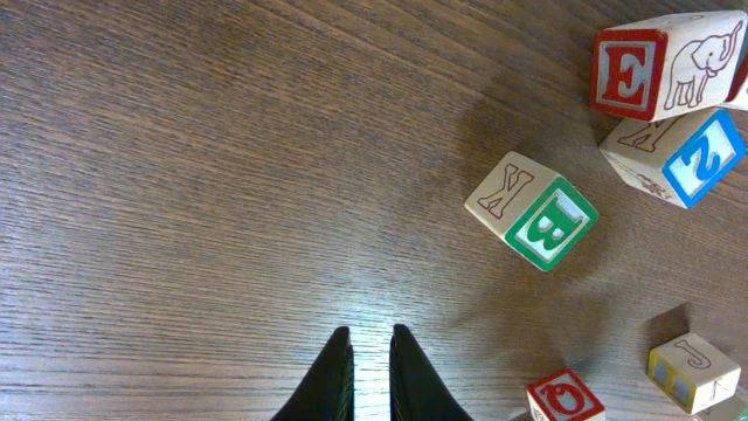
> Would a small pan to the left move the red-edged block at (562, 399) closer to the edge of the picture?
Yes
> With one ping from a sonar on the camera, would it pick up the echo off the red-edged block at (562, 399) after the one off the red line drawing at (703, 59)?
Yes
